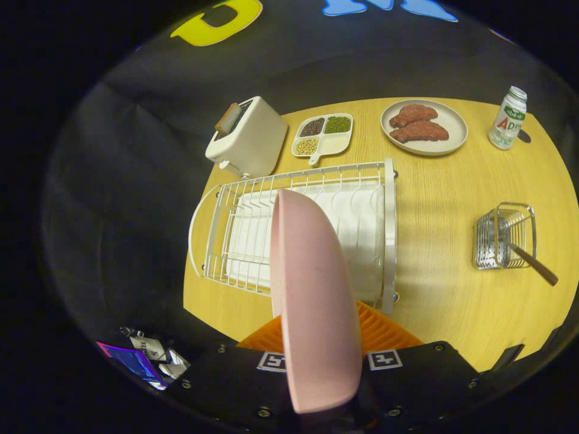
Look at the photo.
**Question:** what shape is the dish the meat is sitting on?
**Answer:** It's round.

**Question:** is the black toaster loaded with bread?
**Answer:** The toaster is white, not black, and there's something brown like bread sticking out of its top.

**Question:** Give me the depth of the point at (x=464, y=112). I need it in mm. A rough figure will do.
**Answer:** Around 289 millimetres

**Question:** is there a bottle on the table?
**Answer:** Yes, there is.

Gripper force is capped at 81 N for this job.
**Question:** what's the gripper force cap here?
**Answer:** 81 N

